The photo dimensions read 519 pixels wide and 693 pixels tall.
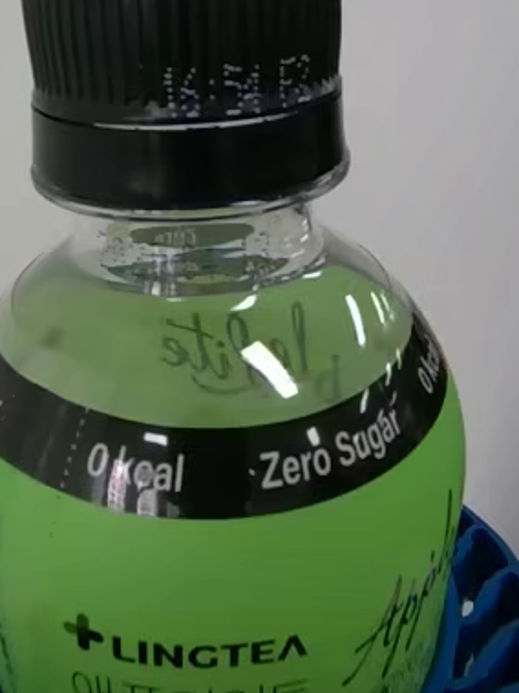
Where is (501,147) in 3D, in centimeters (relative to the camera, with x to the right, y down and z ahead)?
(17.7, -14.5, 51.8)

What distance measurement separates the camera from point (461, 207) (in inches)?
19.63

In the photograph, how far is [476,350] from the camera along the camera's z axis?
1.860ft

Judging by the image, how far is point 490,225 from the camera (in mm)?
532

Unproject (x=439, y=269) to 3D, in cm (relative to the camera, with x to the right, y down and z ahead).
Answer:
(12.4, -5.4, 49.9)

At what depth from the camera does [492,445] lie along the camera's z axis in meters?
0.63

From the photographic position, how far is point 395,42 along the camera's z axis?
40.2cm

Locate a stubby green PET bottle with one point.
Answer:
(216, 545)

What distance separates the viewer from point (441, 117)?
453 millimetres

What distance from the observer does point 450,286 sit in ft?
1.69

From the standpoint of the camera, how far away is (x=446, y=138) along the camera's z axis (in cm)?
46.4
